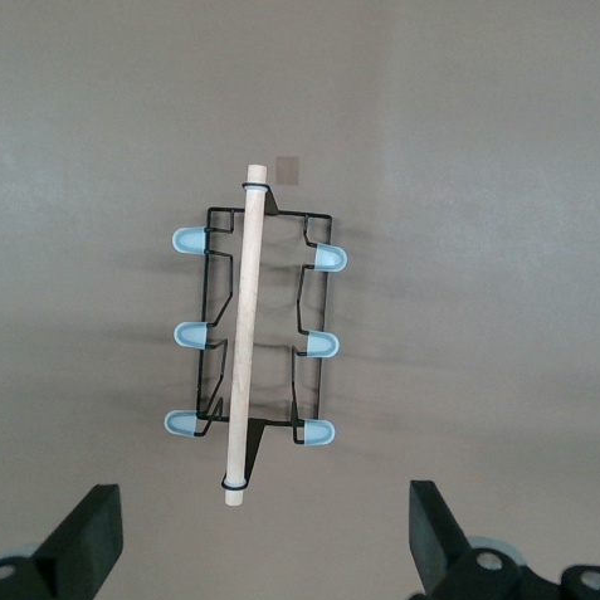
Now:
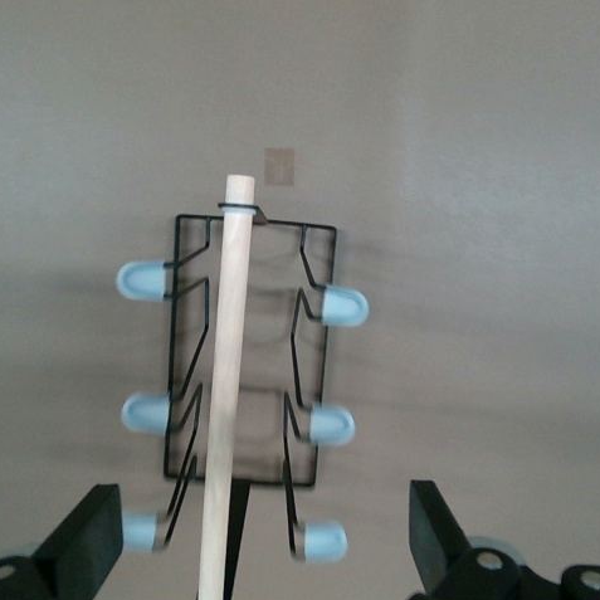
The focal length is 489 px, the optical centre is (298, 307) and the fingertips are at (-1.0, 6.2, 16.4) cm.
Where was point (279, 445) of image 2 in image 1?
[288, 391]
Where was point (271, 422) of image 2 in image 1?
[281, 372]
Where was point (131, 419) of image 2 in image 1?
[178, 341]
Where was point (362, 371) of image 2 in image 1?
[354, 331]
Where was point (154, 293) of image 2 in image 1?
[197, 249]
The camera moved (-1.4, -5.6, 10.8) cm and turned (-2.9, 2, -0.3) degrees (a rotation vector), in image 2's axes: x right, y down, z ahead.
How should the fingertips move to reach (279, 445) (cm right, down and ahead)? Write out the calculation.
Match in image 1: (288, 391)
Lens distortion: small
Corrected for the turn = (288, 391) rotated by (2.9, -2, 0.3) degrees = (271, 366)
Shift in y = 366 − 445 = -79 px
Pixels from centre = 366 − 307 = 59 px
Depth = (focal length × move down − pixels from centre × move ahead) ÷ shift = (489 × (-5.6) − 59 × 10.8) ÷ (-79) = (-2738.4 − 637.2) ÷ (-79) = -3375.6 ÷ (-79) = 42.7 cm
Right of the camera = (x − centre x) × depth ÷ focal length = (279 − 298) × 42.7 ÷ 489 = -1.7 cm
Down from the camera = (y − centre y) × depth ÷ focal length = (445 − 307) × 42.7 ÷ 489 = 12.1 cm
Offset = (right, down, depth) − fingertips = (-1.7, 12.1, 42.7) − (-1.0, 6.2, 16.4) = (-0.7, 5.9, 26.3) cm
Between the fingers? no
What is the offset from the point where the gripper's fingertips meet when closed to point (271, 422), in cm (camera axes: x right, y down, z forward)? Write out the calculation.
Match in image 1: (281, 372)
Lens distortion: small
Corrected for the turn = (281, 372) rotated by (2.9, -2, 0.3) degrees = (264, 347)
Shift in y = 347 − 422 = -75 px
Pixels from centre = 347 − 307 = 40 px
Depth = (focal length × move down − pixels from centre × move ahead) ÷ shift = (489 × (-5.6) − 40 × 10.8) ÷ (-75) = (-2738.4 − 432) ÷ (-75) = -3170.4 ÷ (-75) = 42.3 cm
Right of the camera = (x − centre x) × depth ÷ focal length = (271 − 298) × 42.3 ÷ 489 = -2.3 cm
Down from the camera = (y − centre y) × depth ÷ focal length = (422 − 307) × 42.3 ÷ 489 = 9.9 cm
Offset = (right, down, depth) − fingertips = (-2.3, 9.9, 42.3) − (-1.0, 6.2, 16.4) = (-1.3, 3.7, 25.9) cm
Between the fingers? no
